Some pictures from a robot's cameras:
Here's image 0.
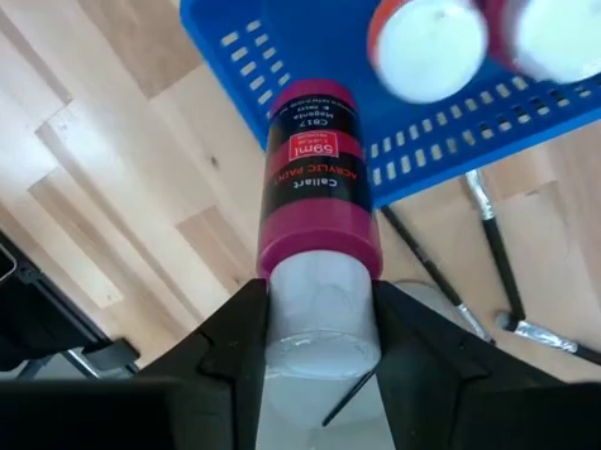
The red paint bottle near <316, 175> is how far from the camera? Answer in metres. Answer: 0.113
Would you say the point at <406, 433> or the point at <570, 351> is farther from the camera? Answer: point at <570, 351>
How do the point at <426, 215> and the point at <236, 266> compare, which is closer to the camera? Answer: point at <426, 215>
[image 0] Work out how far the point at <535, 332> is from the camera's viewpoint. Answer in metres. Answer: 0.273
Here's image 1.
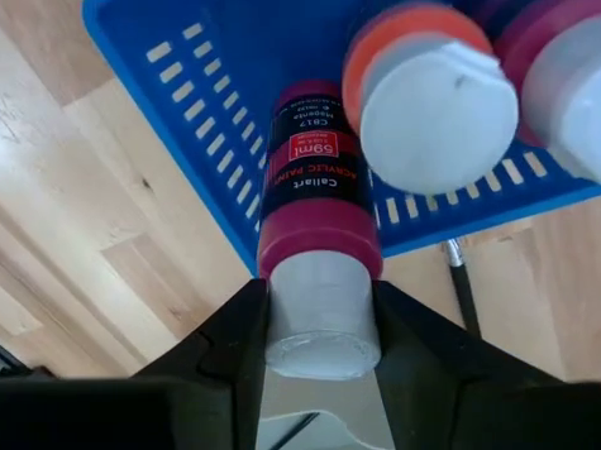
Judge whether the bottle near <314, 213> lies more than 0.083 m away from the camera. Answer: Yes
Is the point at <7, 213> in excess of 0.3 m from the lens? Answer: No
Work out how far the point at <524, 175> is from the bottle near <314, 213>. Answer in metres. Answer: 0.078
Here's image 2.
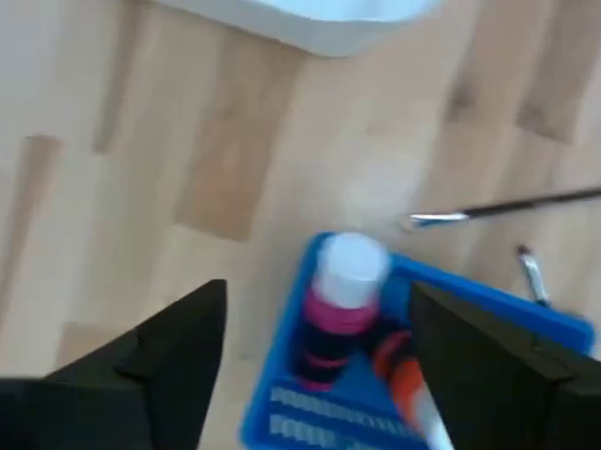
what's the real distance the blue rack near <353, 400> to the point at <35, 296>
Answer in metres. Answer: 0.204
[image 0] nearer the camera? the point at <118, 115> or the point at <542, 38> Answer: point at <542, 38>
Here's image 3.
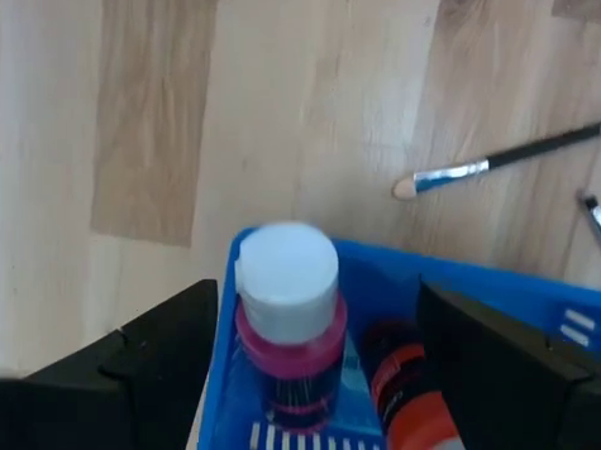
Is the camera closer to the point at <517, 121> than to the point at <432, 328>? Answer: No
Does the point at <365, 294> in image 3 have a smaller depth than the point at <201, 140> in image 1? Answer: No
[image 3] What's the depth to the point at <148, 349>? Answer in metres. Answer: 0.066
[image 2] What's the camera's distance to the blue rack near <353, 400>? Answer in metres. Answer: 0.262
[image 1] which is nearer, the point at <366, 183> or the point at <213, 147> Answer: point at <366, 183>
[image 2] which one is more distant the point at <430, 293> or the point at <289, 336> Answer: point at <289, 336>
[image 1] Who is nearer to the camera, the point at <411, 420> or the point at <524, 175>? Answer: point at <411, 420>
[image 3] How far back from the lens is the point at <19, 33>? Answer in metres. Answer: 0.166
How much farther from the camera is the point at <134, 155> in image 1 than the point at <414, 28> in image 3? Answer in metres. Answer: 0.031
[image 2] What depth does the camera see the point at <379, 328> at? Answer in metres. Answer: 0.244
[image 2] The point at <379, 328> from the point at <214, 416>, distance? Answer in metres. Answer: 0.117
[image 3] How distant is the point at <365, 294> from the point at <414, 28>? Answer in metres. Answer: 0.113
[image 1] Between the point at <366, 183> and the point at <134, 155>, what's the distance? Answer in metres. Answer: 0.128
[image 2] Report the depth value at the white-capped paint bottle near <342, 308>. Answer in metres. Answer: 0.179
